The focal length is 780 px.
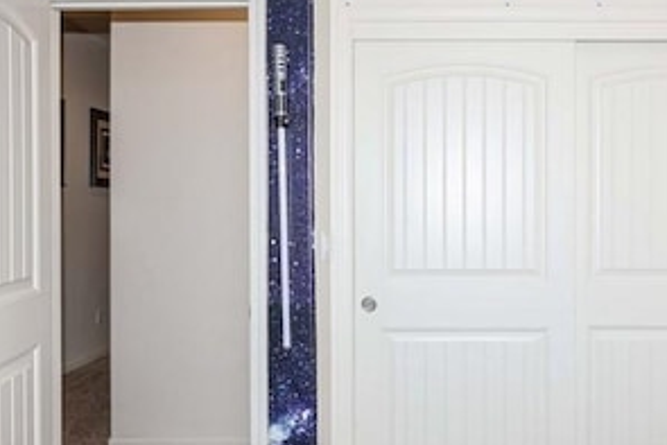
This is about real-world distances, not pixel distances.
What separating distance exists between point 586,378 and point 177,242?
2.15 m

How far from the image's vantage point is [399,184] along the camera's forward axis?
2991 mm

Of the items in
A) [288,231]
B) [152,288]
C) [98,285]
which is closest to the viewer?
[288,231]

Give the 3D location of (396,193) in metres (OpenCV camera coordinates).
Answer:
(0.25, -0.11, 2.99)

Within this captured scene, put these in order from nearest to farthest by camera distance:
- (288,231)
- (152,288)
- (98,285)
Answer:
(288,231) < (152,288) < (98,285)

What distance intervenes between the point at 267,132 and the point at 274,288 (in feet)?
1.69

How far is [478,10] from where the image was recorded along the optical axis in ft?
9.45

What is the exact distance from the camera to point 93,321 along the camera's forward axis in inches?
239

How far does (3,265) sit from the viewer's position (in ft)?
7.89

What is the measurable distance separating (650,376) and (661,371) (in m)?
0.05

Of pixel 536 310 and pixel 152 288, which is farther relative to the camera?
pixel 152 288

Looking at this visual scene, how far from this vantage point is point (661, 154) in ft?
9.41

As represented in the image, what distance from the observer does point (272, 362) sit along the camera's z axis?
2661 mm

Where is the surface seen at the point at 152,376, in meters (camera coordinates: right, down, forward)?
(-0.87, 0.76, 4.06)

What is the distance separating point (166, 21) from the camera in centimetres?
404

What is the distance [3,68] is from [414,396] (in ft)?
5.84

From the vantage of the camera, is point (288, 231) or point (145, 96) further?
point (145, 96)

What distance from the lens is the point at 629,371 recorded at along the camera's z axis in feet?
9.58

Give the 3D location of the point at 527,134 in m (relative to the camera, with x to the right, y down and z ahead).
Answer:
(0.74, -0.34, 2.91)

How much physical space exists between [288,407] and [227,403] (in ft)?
4.66

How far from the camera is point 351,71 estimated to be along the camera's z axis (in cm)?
296

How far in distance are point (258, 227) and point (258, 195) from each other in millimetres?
104

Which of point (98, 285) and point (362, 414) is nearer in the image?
point (362, 414)
